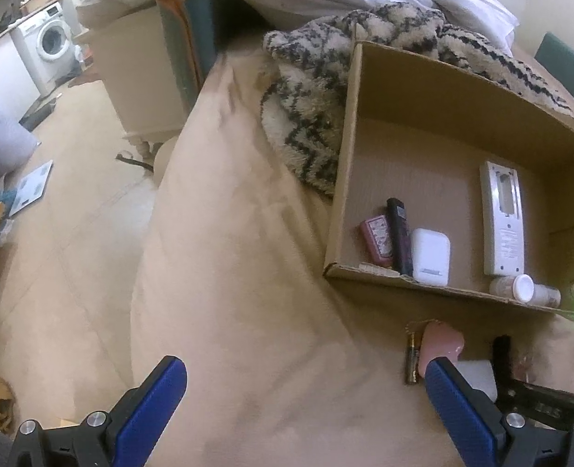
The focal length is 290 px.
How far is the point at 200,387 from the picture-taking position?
0.626 ft

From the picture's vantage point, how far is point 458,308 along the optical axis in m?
0.224

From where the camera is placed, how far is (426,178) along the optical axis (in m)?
0.266

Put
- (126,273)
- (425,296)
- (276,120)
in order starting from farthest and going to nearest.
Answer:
(126,273) → (276,120) → (425,296)

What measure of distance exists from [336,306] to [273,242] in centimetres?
7.9

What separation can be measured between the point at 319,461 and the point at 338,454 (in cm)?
1.5

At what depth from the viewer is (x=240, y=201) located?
0.283m

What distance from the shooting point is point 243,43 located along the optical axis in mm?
498

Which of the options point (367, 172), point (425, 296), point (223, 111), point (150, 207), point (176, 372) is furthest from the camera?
point (150, 207)

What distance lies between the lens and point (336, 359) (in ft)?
0.666

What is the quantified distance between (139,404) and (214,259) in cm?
18.4

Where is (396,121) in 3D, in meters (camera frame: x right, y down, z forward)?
(0.114, -0.124, 0.277)

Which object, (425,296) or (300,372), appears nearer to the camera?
(300,372)

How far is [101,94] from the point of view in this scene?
1342mm

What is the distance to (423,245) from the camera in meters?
0.233

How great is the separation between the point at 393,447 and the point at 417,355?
79 millimetres

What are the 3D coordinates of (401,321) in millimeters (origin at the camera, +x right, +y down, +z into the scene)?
(96, 73, 219)

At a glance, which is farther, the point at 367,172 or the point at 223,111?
the point at 223,111

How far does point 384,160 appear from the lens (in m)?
0.273

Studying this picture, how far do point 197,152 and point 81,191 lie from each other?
940mm

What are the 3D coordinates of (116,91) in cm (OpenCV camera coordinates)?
(-52.4, -45.6, 69.6)

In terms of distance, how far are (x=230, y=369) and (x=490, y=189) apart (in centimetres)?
29.8

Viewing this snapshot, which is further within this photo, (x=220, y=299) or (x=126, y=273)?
(x=126, y=273)
